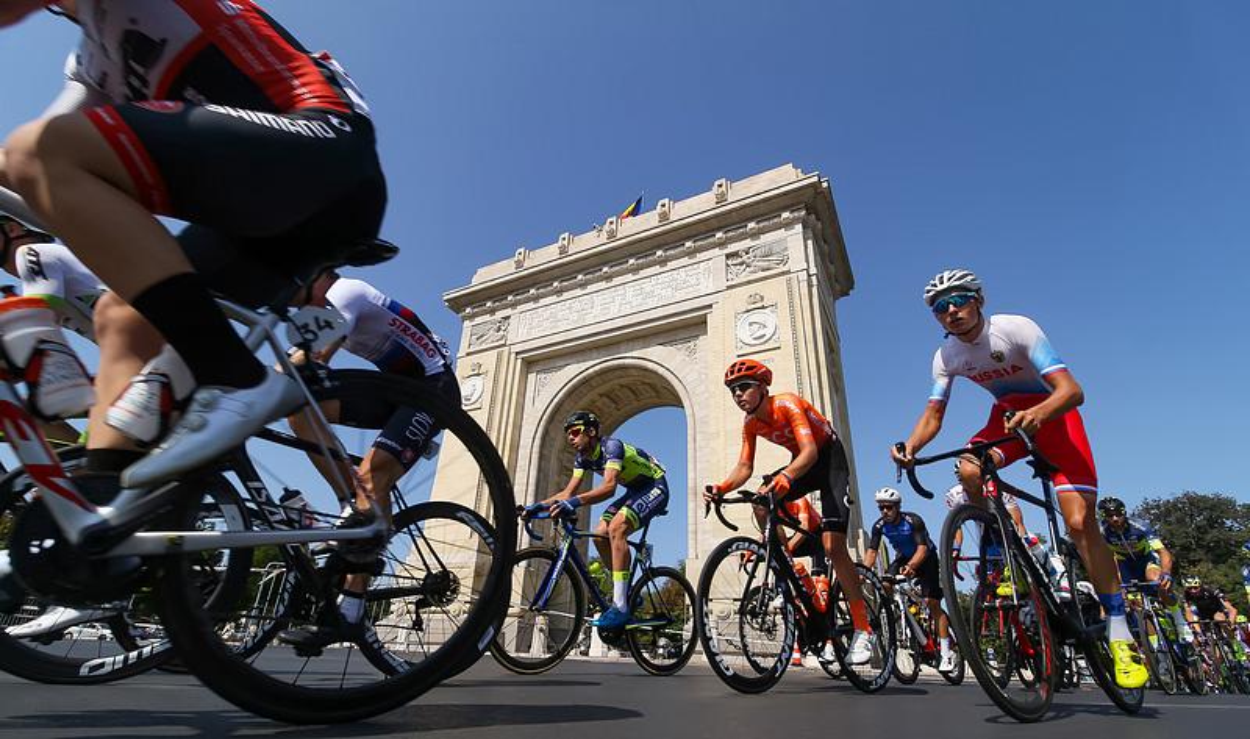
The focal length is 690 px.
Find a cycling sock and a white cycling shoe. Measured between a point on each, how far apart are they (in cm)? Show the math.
Cycling sock: pixel (199, 332), depth: about 102.3 cm
White cycling shoe: pixel (214, 427), depth: about 100.4 cm
Offset in the image plane: about 14.5 cm
Depth offset = 102.3 - 100.4 = 1.9 cm
Straight-line distance = sqrt(offset in the image plane^2 + depth offset^2) = sqrt(14.5^2 + 1.9^2) = 14.6 cm
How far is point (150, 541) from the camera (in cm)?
98.7
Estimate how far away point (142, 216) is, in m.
1.018
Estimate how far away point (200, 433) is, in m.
0.998
